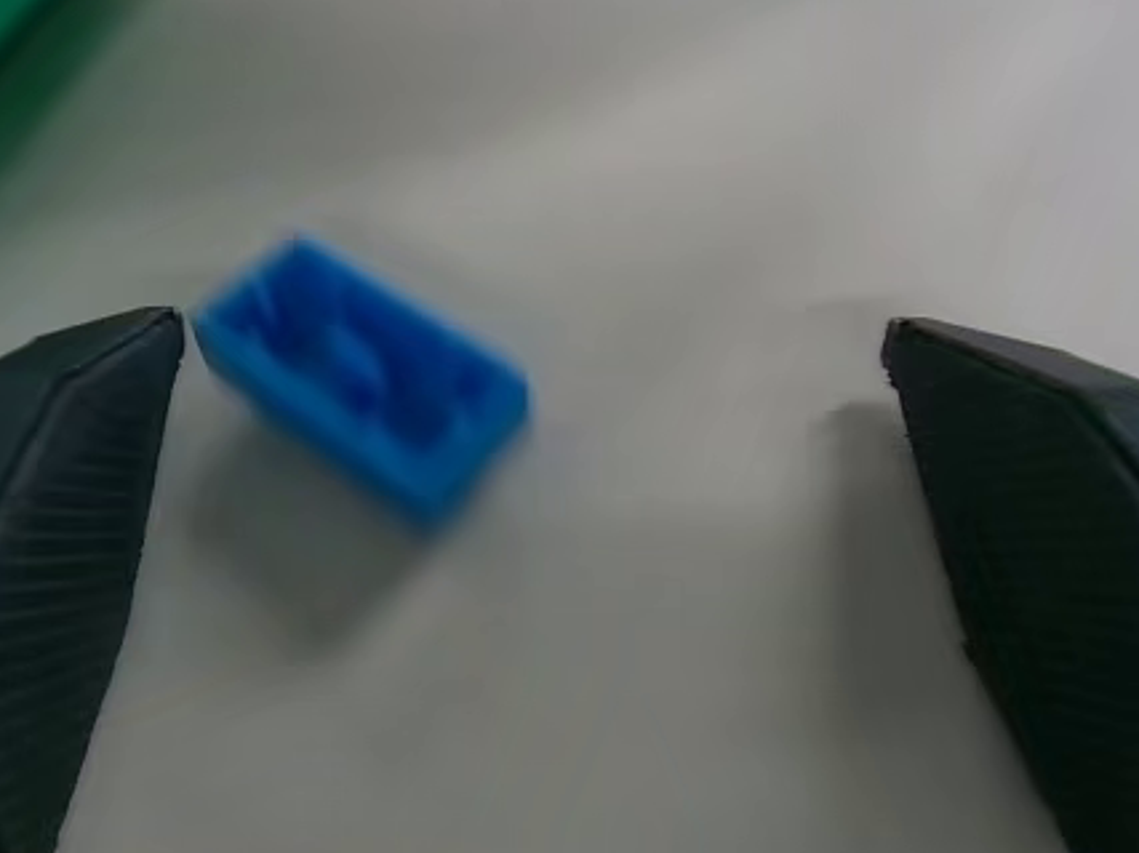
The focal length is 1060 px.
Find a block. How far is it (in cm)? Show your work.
Pixel: (364, 377)
Endpoints: (306, 444), (405, 302)
Size in the image = √((405 - 306)² + (444 - 302)²) = 173 px
Actual size ≈ 1.7 cm
Distance = focal length · actual size / size in the image = 1060 · 1.7 / 173 = 10.4 cm
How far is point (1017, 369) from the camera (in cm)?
8.1
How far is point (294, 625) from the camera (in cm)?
9.8
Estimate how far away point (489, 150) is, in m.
0.14
